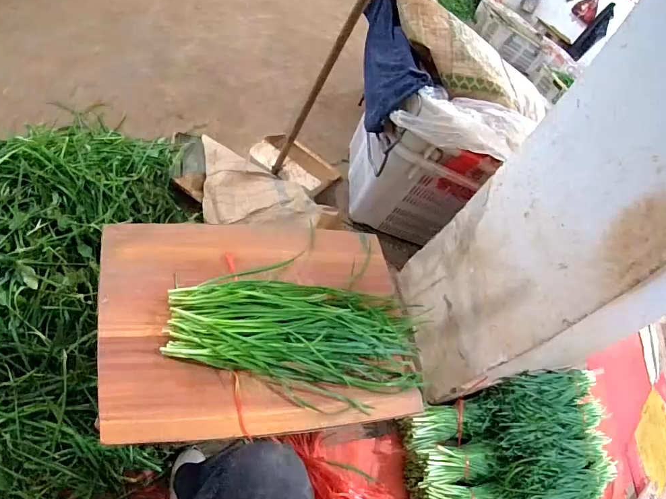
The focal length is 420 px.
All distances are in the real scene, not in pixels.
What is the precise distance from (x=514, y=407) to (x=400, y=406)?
0.521 m

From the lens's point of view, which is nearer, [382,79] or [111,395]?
[111,395]

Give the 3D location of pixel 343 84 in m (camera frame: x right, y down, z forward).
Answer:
(0.079, -0.838, 1.983)

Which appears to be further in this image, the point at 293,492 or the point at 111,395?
the point at 111,395

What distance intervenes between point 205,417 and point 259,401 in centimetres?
8.5

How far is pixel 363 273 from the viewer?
822mm

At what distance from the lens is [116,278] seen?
60.1cm

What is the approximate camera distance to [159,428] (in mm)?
515

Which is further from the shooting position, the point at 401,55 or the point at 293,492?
the point at 401,55

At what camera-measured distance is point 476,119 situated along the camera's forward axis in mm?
917

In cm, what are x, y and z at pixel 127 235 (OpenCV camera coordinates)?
(-35.8, -3.4, 66.7)

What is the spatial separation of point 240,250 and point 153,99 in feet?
3.123

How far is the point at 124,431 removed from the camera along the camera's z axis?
487 millimetres

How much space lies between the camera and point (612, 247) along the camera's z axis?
2.039 feet

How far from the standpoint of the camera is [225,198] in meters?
1.088

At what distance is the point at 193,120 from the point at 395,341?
1.052 metres

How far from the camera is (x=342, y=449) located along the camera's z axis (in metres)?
0.893

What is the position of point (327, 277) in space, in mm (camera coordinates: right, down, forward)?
(-11, 51, 758)

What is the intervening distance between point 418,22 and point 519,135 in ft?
1.319

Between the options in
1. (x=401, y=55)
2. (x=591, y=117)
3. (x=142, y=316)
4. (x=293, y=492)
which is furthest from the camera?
(x=401, y=55)

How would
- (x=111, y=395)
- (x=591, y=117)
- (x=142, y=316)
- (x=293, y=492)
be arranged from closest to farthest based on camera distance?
(x=293, y=492)
(x=111, y=395)
(x=142, y=316)
(x=591, y=117)

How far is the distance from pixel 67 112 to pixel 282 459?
4.288 feet

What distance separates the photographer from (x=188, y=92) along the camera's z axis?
1418 millimetres
